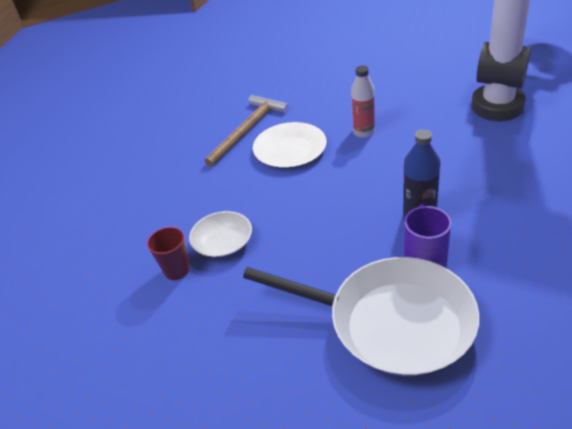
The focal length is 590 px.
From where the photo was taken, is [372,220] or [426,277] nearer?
[426,277]

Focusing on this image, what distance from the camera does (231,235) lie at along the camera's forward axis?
47.98 inches

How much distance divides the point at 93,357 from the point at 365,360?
1.554 ft

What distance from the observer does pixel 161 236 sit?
44.91 inches

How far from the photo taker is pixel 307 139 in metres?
1.429

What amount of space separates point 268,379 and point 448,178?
599mm

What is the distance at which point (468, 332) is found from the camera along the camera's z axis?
0.952m

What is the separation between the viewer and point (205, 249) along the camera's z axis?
119.4 centimetres

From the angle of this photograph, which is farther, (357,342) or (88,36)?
(88,36)

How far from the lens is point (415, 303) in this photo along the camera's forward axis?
1.037 meters

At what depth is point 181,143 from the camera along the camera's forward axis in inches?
58.57

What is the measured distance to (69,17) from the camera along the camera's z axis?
7.037 feet

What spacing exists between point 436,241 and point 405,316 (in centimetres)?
14.1

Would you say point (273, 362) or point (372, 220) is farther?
point (372, 220)

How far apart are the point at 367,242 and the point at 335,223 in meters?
0.085

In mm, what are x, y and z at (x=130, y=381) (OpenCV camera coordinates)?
(-260, 278, 998)

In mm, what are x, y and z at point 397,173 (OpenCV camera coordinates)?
(246, -90, 1305)
